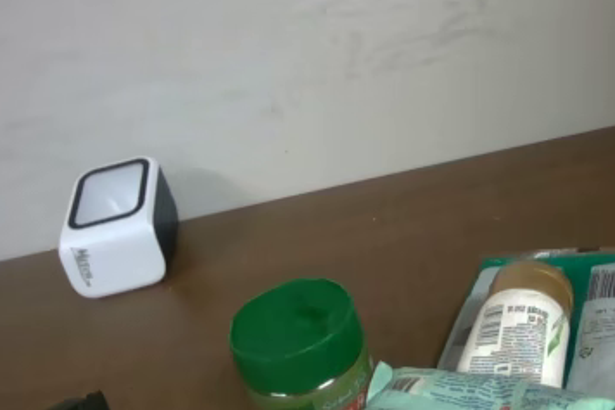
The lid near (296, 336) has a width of 6.1 cm.
